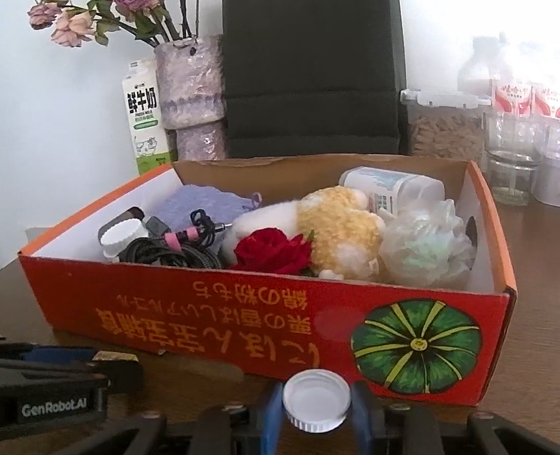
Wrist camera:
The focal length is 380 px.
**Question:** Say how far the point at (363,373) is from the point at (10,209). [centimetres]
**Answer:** 146.4 centimetres

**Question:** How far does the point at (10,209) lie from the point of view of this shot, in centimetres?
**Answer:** 117.3 centimetres

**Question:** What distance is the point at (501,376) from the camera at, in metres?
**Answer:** 0.174 metres

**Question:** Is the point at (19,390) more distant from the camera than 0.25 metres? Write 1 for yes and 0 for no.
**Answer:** 0

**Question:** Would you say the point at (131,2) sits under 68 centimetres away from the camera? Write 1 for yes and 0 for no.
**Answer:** 1

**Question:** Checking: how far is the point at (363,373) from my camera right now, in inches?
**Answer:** 6.8 inches

